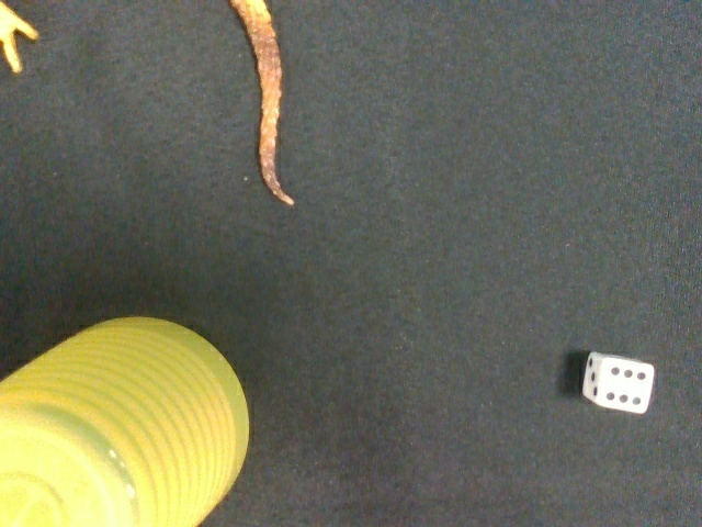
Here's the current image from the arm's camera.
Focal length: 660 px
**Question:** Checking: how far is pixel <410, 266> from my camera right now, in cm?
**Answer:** 22.9

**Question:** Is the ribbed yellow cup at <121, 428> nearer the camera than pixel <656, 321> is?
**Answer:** Yep.

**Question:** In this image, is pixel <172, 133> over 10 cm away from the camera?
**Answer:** Yep.

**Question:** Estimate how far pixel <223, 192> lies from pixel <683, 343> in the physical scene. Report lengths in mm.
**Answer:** 165

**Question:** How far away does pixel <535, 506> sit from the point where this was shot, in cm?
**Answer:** 23.0

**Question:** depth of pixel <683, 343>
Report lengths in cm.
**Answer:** 22.9

